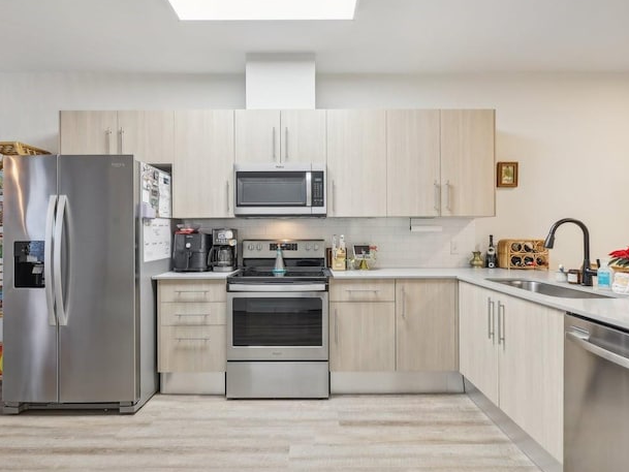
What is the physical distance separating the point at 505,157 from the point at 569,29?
1072 mm

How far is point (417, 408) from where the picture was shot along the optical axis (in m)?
2.88

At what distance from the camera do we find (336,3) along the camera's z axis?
2.75 m

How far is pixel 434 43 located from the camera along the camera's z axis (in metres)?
3.19

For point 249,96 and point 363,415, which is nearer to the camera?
point 363,415

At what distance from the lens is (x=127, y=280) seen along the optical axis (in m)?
2.75

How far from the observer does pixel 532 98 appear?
3.75 m

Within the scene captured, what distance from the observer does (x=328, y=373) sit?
3087mm

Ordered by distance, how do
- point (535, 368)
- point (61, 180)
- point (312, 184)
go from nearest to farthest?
point (535, 368)
point (61, 180)
point (312, 184)

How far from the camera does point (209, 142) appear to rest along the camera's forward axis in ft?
11.0

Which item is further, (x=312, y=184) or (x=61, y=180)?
(x=312, y=184)

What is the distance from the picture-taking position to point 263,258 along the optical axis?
364 centimetres

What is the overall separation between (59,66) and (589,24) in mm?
4102

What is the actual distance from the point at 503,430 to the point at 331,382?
1168 millimetres

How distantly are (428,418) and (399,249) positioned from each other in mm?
1476

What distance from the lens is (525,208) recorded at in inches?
147

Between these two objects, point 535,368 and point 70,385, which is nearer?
point 535,368

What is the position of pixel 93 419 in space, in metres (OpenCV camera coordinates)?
(-1.40, 1.16, 2.68)

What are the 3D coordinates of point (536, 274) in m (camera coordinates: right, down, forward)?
(1.66, 0.29, 3.20)

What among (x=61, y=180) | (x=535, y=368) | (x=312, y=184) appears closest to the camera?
(x=535, y=368)

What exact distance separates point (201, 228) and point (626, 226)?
3720 millimetres

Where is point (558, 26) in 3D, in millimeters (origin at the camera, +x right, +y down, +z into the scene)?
(1677, -1443, 2937)

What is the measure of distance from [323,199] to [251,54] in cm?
132
